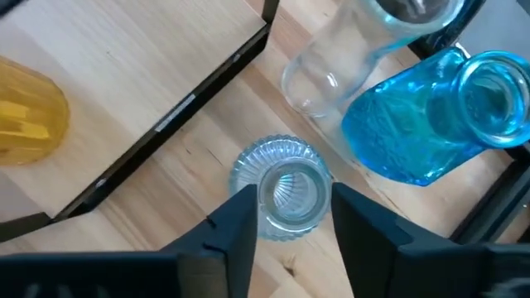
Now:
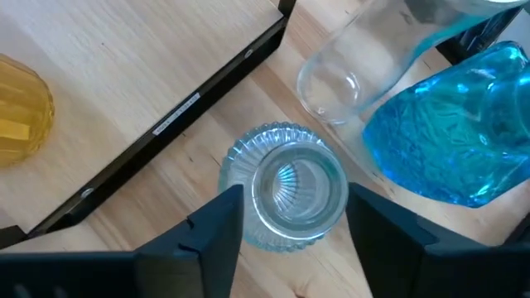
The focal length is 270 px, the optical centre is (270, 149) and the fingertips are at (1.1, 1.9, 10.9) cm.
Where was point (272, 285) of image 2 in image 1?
[267, 263]
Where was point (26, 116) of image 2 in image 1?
[47, 119]
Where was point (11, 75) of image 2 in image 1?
[32, 85]
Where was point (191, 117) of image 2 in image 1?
[188, 114]
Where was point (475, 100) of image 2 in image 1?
[423, 98]
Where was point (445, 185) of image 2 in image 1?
[402, 168]
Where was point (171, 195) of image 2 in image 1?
[172, 185]
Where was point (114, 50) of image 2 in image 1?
[118, 57]
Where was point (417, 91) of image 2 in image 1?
[377, 91]
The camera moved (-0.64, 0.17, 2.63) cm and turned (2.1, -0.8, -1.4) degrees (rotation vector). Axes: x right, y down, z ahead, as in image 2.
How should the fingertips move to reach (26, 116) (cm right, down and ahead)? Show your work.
Same point in image 1: (47, 119)
Lens distortion: small
With the camera's turn undone = (47, 119) rotated by (-2.1, 0.8, 1.4) degrees = (55, 124)
Parallax in x = 55 − 26 = 29 px
Pixels from centre = 55 − 270 = -215 px
Depth = (focal length × move right − pixels from centre × move ahead) ÷ parallax = (270 × (-0.64) − (-215) × 2.63) ÷ 29 = (-172.8 − (-565.45)) ÷ 29 = 392.65 ÷ 29 = 13.5 cm
Right of the camera ≈ -12.4 cm
Down from the camera ≈ -1.7 cm
Offset = (right, down, depth) − fingertips = (-12.4, -1.7, 13.5) − (1.1, 1.9, 10.9) = (-13.5, -3.6, 2.6) cm
Between the fingers? no
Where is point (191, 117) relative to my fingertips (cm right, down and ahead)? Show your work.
Same point in image 1: (188, 114)
Lens distortion: small
With the camera's turn undone = (188, 114) rotated by (-2.1, 0.8, 1.4) degrees = (193, 122)
Parallax in y = 122 − 117 = 5 px, too small to triangulate
Depth ≈ 19.2 cm
Right of the camera = (x − centre x) × depth ÷ focal length = (191 − 270) × 19.2 ÷ 270 = -5.6 cm
Down from the camera = (y − centre y) × depth ÷ focal length = (117 − 149) × 19.2 ÷ 270 = -2.3 cm
Offset = (right, down, depth) − fingertips = (-5.6, -2.3, 19.2) − (1.1, 1.9, 10.9) = (-6.7, -4.2, 8.3) cm
Between the fingers? no
